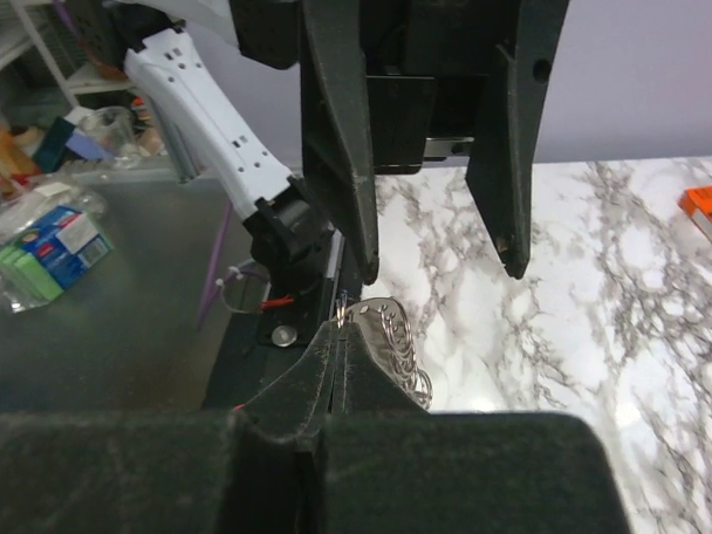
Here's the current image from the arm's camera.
The camera sees the surface at (69, 148) at a depth of 198.5 cm.
Comparing the surface at (189, 52) with the surface at (566, 193), the nearer to the camera is the surface at (189, 52).
Of the surface at (33, 190) and the surface at (684, 341), the one farther from the camera is the surface at (33, 190).
The surface at (33, 190) and the surface at (566, 193) sit about 82.5 cm from each other.
The surface at (446, 264) sits 60.3 cm from the camera.
From where the picture was taken, the surface at (141, 246) is about 70.5 cm away.
